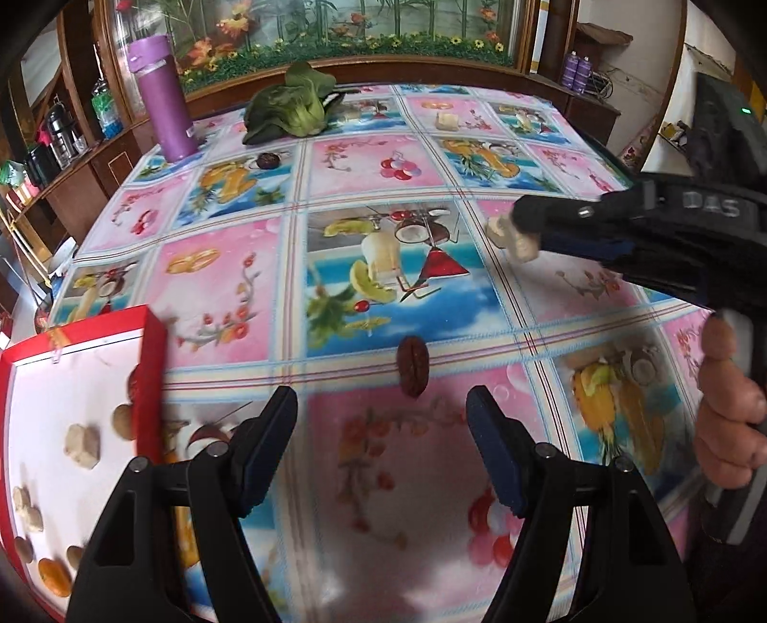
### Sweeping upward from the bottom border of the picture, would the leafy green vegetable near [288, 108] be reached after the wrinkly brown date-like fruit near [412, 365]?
yes

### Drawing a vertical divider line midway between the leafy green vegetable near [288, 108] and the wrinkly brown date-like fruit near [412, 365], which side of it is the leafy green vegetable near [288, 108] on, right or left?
left

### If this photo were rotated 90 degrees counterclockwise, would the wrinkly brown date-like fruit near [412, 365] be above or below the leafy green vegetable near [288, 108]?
above

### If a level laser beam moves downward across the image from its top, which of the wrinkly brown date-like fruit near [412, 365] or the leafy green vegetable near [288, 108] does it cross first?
the leafy green vegetable

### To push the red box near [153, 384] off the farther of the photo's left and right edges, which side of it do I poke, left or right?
left

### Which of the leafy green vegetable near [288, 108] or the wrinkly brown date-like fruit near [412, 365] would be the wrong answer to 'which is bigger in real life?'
the wrinkly brown date-like fruit

